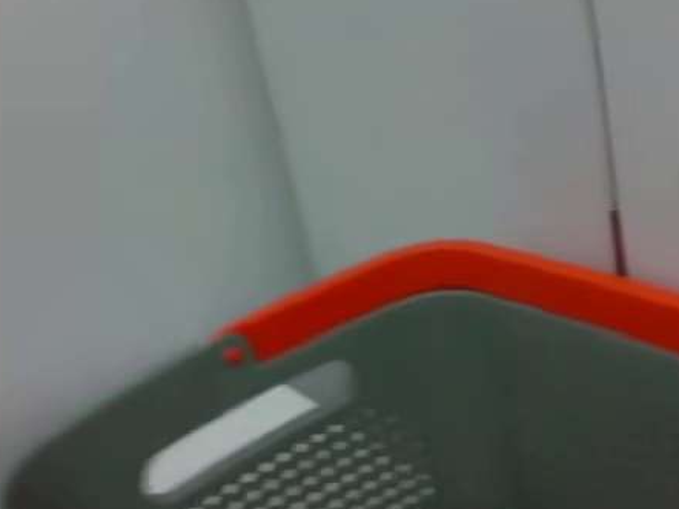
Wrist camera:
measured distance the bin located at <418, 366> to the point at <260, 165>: 0.358 metres
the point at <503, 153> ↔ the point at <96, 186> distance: 0.352 metres
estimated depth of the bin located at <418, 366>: 0.480 metres
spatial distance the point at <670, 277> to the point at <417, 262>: 0.119 metres
